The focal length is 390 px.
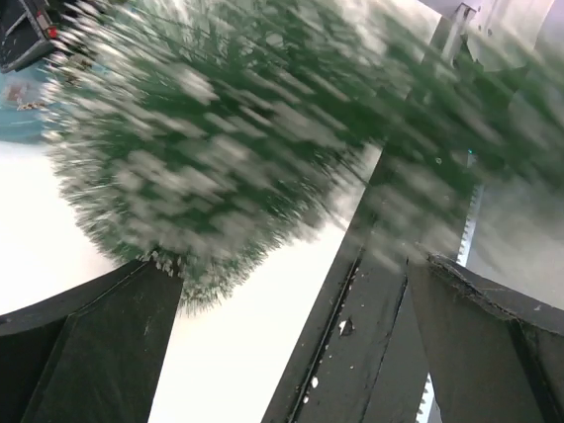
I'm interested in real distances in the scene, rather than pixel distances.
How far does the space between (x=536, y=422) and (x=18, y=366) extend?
0.091 meters

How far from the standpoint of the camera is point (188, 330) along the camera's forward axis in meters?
0.374

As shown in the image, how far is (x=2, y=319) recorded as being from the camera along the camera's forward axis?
0.079 meters

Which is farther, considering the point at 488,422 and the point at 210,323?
the point at 210,323

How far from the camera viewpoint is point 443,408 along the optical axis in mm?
113

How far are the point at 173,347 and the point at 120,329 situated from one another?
0.290 m

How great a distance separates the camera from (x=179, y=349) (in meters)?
0.365

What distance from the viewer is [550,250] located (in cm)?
52.7

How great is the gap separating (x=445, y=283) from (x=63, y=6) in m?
0.341

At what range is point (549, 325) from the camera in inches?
2.82

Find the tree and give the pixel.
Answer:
[227, 134]

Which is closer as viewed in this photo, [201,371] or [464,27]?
[201,371]

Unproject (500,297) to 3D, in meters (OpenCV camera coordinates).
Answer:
(0.051, 0.020, 0.090)

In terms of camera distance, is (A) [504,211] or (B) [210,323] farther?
(A) [504,211]

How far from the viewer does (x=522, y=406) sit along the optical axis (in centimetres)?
7.2

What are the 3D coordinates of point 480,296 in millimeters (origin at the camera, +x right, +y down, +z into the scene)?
(47, 20, 91)

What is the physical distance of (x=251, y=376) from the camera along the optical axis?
373 millimetres

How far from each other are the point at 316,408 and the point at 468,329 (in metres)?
0.322
